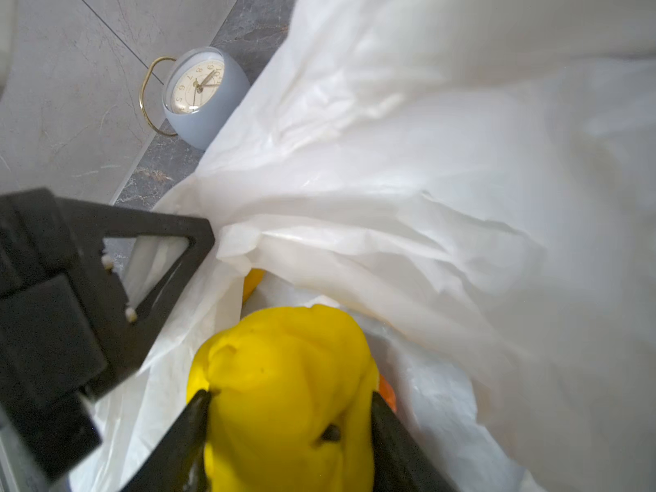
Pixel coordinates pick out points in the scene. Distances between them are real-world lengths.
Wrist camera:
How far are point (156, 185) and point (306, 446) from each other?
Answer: roughly 12.7 in
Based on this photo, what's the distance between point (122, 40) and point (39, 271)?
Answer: roughly 16.0 in
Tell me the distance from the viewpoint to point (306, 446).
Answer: roughly 2.8 in
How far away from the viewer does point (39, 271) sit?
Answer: roughly 2.4 in
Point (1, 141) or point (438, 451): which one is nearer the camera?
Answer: point (438, 451)
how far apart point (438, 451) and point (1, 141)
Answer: roughly 19.4 in
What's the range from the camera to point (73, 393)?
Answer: roughly 2.5 in
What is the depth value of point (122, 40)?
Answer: roughly 12.5 in
